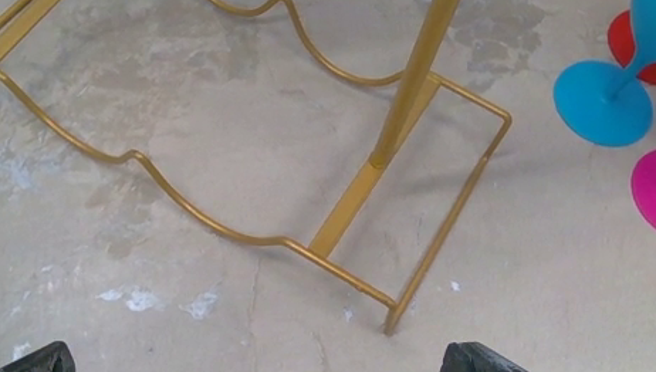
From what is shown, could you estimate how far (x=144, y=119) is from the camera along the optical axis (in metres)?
0.41

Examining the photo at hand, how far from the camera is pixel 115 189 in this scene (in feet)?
1.26

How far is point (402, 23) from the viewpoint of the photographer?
1.564 feet

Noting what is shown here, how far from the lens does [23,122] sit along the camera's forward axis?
15.68 inches

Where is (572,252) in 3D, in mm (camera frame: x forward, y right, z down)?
(405, 161, 44)

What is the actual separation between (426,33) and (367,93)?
0.597 feet

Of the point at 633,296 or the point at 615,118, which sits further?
the point at 615,118

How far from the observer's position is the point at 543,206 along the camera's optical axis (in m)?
0.42

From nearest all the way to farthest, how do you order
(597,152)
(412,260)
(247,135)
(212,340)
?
(212,340), (412,260), (247,135), (597,152)

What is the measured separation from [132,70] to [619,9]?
383 mm

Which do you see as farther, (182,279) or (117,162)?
(117,162)

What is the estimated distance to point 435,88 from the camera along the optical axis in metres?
0.41

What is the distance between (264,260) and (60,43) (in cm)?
21.5

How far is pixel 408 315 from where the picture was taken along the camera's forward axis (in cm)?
37.0

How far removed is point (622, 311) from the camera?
1.278 feet

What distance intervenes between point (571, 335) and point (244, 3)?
325 mm

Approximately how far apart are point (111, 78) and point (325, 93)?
14.8 centimetres

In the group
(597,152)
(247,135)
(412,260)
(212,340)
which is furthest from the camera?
(597,152)

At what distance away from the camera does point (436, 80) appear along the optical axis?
15.95 inches

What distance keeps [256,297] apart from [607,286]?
0.743 feet

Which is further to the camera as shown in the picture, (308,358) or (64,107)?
(64,107)

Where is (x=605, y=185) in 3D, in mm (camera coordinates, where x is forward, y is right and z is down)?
(432, 192, 0)

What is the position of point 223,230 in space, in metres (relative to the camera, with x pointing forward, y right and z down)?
(0.377, -0.065, 0.028)
